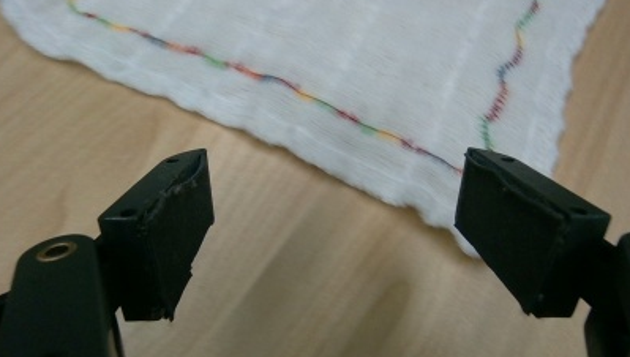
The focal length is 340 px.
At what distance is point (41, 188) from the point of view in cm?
14.1

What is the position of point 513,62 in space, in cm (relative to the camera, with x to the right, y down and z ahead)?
(9.8, -5.7, 16.9)

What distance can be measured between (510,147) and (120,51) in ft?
0.635

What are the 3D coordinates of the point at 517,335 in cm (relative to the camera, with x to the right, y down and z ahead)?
(6.8, 5.3, 11.5)

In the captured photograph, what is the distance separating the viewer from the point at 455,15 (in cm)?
18.5

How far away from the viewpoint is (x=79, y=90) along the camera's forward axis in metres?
0.164

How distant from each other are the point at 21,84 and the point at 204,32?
9.2 centimetres

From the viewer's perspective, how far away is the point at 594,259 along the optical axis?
66mm

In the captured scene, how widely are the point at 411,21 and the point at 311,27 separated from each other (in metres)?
0.053

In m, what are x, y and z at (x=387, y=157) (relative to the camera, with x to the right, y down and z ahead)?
(0.031, -0.009, 0.146)

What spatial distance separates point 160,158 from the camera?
0.480 feet

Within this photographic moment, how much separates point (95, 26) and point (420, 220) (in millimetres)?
195

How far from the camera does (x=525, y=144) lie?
0.485 ft

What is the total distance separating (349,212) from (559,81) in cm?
12.3

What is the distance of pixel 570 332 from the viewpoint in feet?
0.378

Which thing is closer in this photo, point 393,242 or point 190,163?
point 190,163

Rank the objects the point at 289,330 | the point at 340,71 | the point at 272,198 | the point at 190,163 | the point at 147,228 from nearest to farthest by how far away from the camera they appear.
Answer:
the point at 147,228
the point at 190,163
the point at 289,330
the point at 272,198
the point at 340,71

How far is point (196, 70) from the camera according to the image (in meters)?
0.168

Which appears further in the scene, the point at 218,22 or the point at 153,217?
the point at 218,22

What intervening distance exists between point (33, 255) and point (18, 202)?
0.099 meters

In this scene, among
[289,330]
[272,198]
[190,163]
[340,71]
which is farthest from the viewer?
[340,71]

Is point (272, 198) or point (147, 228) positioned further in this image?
point (272, 198)

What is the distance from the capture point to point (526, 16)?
0.604 feet
